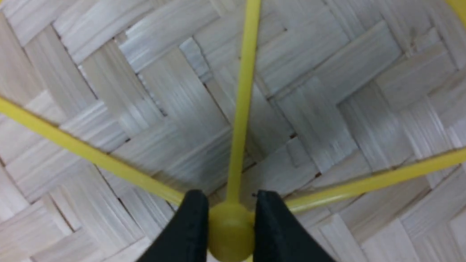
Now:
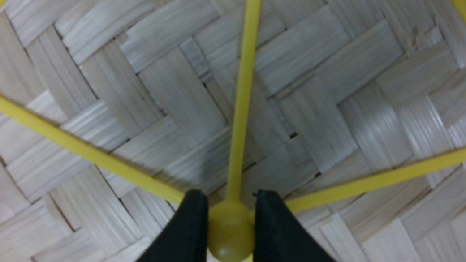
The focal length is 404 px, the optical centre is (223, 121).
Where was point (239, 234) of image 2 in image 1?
moved
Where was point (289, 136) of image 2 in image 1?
moved
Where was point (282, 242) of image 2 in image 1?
on the gripper
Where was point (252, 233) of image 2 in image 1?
on the gripper
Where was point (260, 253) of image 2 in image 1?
on the gripper
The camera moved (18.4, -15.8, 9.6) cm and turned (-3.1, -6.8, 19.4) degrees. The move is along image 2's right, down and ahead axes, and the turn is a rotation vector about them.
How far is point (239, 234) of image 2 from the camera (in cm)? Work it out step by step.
Same point in image 1: it moved, so can't triangulate
Depth by eye ≈ 11.1 cm
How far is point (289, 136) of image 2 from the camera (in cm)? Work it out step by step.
Same point in image 1: it moved, so can't triangulate
Depth by eye ≈ 13.6 cm
